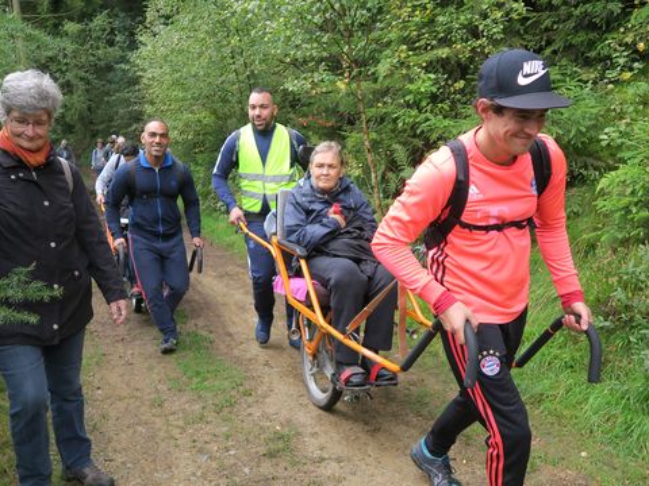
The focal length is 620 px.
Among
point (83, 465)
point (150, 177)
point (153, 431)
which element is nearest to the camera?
point (83, 465)

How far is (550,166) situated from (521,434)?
1238mm

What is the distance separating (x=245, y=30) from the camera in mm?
12227

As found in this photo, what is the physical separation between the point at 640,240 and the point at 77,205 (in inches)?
180

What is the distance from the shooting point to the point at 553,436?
4383 mm

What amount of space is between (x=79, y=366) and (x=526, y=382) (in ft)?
11.1

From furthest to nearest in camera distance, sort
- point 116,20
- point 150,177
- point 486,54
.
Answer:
1. point 116,20
2. point 486,54
3. point 150,177

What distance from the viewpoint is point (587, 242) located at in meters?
6.07

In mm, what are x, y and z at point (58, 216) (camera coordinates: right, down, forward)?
(-1437, -143, 3352)

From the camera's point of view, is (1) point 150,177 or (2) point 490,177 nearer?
(2) point 490,177

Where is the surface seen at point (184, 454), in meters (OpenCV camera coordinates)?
(-0.98, 1.49, 4.35)

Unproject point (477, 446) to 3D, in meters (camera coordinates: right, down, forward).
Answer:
(1.06, 1.41, 4.30)

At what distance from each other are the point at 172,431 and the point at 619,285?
146 inches

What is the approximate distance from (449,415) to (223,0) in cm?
1033

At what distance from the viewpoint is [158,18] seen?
61.2 ft

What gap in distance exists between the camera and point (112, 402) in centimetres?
521

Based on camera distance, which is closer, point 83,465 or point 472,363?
point 472,363

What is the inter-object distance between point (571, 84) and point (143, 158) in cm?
458

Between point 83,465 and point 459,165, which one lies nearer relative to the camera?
point 459,165

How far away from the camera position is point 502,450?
283cm

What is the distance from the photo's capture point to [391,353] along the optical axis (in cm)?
595

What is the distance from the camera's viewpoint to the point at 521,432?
2791 mm

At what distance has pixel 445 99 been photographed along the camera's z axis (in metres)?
8.55
